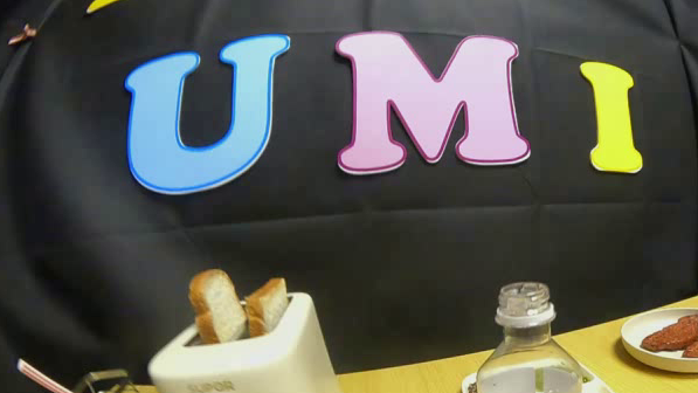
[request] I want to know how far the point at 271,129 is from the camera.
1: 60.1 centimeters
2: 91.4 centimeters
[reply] 1
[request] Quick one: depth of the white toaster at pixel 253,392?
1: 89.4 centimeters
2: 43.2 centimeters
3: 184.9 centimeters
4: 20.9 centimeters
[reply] 4
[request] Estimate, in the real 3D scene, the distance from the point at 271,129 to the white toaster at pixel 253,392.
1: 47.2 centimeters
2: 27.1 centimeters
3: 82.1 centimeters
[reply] 1
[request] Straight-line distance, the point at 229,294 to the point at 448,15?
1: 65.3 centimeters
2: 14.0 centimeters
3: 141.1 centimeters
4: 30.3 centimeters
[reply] 1
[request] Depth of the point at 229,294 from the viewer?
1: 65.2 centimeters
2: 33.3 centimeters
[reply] 2
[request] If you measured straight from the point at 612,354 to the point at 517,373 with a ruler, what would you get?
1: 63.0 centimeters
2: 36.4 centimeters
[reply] 2
